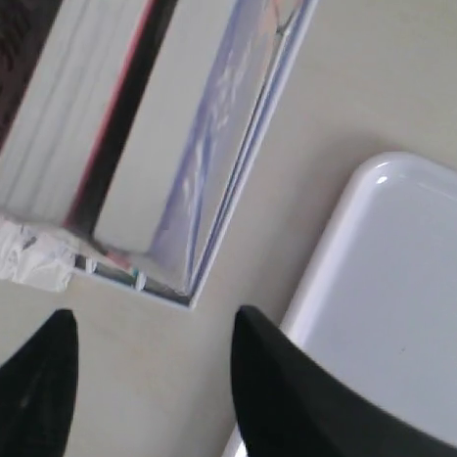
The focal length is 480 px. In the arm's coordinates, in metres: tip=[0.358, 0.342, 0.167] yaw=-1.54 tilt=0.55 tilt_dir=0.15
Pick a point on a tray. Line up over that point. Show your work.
Tray: at (393, 295)
Going straight down, the gripper lands at: (169, 321)
Error right in the picture ≈ 0.129 m
Error up in the picture ≈ 0.018 m
Picture right, in the arm's axes = (cos(yaw), sin(yaw)) = (cos(-1.54), sin(-1.54)) = (0.031, -1.000)
Picture up, in the arm's axes = (-sin(yaw), cos(yaw)) = (1.000, 0.031)
Move = error right * picture right + error up * picture up = 0.129 * (0.031, -1.000) + 0.018 * (1.000, 0.031) = (0.022, -0.128) m
New position = tip + move = (0.358, 0.342) + (0.022, -0.128) = (0.380, 0.214) m
Distance to move = sqrt(0.022^2 + (-0.128)^2) = 0.130 m
Already lined up (within 0.02 m)? 0.130 >= 0.02, so no
